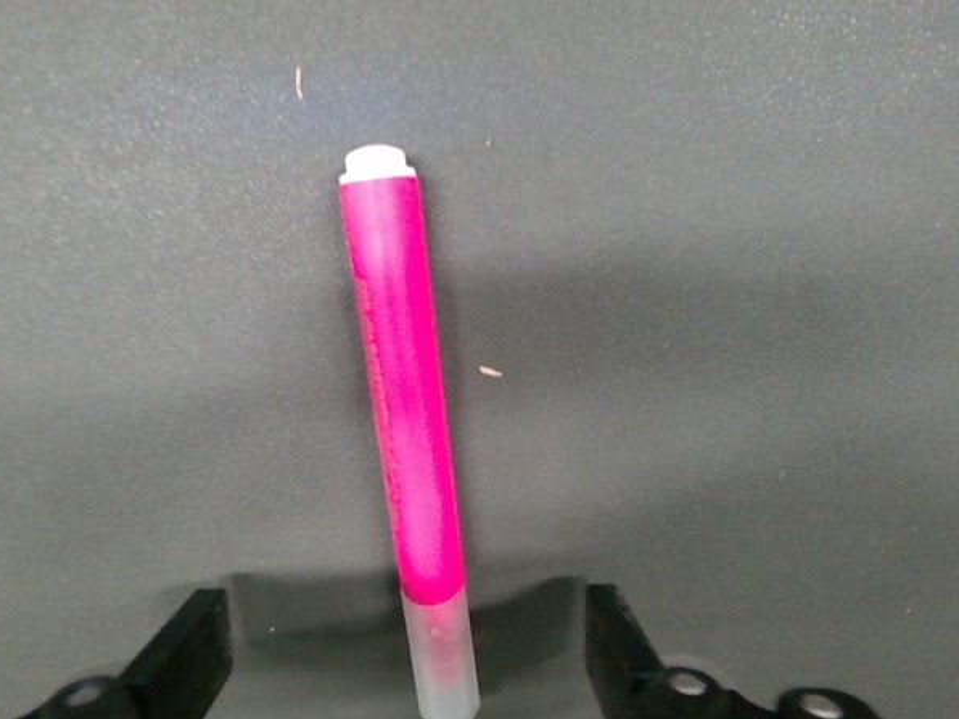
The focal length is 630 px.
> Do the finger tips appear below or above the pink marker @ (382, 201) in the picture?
below
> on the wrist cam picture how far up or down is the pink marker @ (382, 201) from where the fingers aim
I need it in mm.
up 103 mm
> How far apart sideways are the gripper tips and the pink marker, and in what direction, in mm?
left 3 mm
